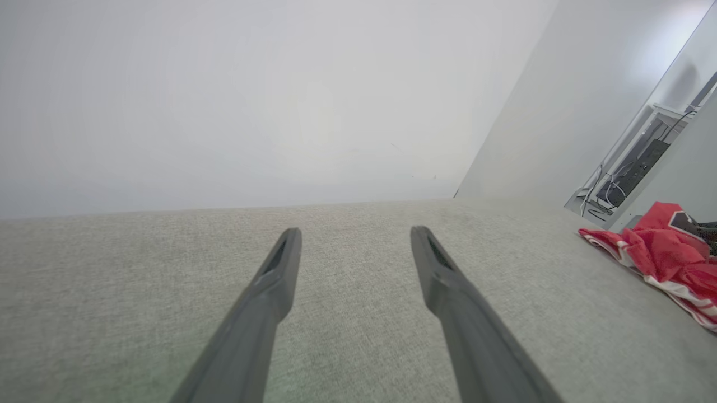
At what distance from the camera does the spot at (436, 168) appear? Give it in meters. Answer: About 0.548 meters from the camera.
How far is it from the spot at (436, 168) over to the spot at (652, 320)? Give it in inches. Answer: Estimated: 14.8 inches.
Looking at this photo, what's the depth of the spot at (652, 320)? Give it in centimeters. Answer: 22.6 centimeters or so.
